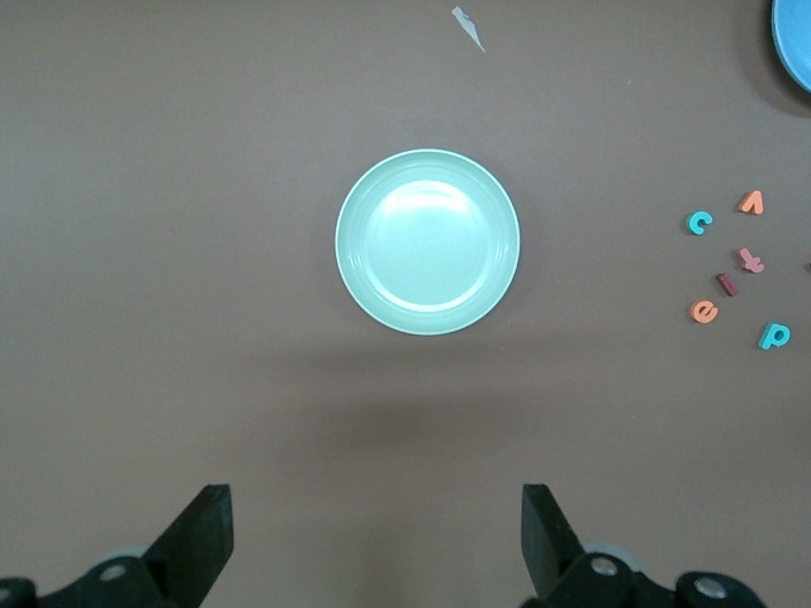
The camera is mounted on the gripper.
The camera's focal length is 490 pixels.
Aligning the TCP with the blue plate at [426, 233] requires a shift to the right.
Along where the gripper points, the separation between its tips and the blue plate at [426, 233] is 15.3 inches.
